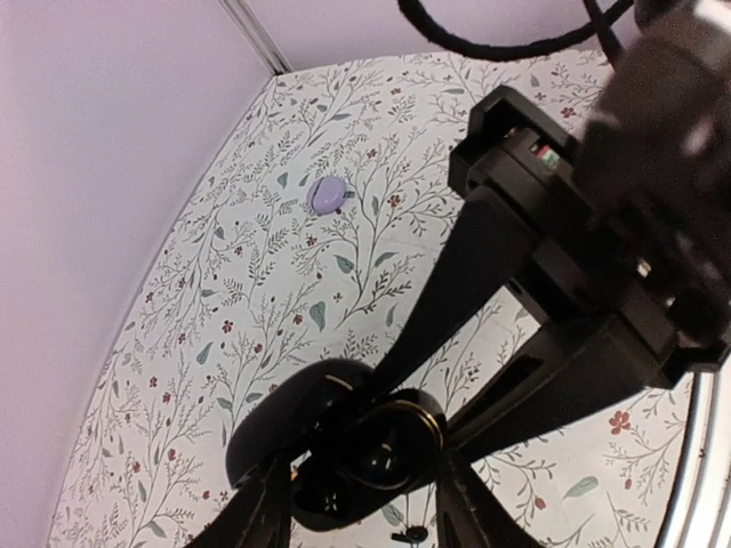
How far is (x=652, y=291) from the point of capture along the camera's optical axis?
83 millimetres

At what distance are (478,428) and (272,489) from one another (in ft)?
0.174

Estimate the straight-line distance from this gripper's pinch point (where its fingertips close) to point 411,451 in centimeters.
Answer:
1.5

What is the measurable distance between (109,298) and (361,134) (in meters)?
0.469

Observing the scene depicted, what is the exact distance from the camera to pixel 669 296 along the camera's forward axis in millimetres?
80

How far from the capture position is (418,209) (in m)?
0.409

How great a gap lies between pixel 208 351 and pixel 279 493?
395 millimetres

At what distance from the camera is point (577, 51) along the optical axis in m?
0.430

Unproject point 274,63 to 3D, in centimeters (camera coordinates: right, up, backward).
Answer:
(-18.7, 44.0, -74.1)

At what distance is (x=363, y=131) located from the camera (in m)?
0.511

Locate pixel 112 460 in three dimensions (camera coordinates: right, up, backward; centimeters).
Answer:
(-34.5, -26.5, -41.8)

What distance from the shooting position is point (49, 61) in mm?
382

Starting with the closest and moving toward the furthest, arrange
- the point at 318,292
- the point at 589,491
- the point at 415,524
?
the point at 589,491 → the point at 415,524 → the point at 318,292

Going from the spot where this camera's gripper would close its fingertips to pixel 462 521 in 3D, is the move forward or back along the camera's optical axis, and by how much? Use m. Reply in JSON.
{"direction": "back", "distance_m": 0.027}

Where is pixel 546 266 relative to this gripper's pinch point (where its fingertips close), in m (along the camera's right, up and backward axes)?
(0.048, 0.052, -0.002)

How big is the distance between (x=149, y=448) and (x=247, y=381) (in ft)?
0.583

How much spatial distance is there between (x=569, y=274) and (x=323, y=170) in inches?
17.61

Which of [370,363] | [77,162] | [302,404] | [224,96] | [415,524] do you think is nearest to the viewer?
[302,404]

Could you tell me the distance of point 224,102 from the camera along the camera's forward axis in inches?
26.47

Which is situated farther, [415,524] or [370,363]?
[370,363]

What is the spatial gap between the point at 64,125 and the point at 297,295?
438 millimetres

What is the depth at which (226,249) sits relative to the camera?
20.03 inches

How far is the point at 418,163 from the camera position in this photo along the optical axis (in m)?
0.441

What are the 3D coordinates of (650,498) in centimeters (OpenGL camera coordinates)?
(21.3, -16.9, -19.8)

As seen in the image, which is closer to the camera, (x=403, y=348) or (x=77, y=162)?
(x=403, y=348)

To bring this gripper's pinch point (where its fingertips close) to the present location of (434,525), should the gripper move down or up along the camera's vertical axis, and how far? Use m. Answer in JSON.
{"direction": "down", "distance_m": 0.150}

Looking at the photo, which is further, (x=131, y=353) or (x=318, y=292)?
(x=131, y=353)
